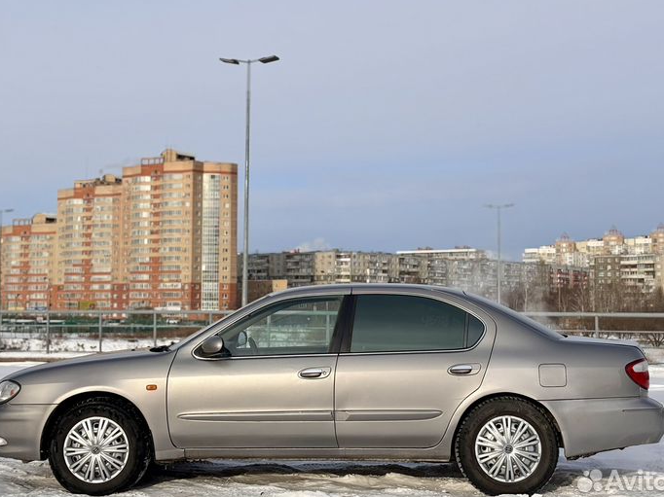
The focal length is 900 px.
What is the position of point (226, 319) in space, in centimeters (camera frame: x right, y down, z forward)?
(-77, 52, 662)

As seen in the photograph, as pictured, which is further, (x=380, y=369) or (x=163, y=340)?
(x=163, y=340)

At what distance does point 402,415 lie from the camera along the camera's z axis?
624 centimetres

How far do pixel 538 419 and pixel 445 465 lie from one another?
60.1 inches

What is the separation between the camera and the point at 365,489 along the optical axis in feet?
21.1

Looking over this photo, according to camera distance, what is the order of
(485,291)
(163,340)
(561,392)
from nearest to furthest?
(561,392) → (163,340) → (485,291)

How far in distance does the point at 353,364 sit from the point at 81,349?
20652mm

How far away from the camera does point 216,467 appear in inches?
291

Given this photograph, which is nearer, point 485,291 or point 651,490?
point 651,490

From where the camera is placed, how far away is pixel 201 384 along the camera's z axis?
20.9 ft

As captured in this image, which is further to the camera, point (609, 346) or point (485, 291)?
point (485, 291)

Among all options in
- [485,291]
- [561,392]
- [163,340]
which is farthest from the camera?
[485,291]

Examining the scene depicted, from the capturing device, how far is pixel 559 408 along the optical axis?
6201 millimetres

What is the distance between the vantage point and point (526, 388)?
623 cm

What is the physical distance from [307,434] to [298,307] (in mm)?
957

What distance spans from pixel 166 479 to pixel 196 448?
2.20ft

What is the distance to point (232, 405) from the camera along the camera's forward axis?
6337 millimetres

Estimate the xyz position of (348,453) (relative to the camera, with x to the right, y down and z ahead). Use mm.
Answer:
(112, 1435, 6310)

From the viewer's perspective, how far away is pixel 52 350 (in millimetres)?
25610

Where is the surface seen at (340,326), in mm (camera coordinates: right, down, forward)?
(60, 563, 6523)

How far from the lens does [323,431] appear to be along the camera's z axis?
247 inches

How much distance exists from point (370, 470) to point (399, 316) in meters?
1.45

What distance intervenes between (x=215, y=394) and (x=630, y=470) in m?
3.42
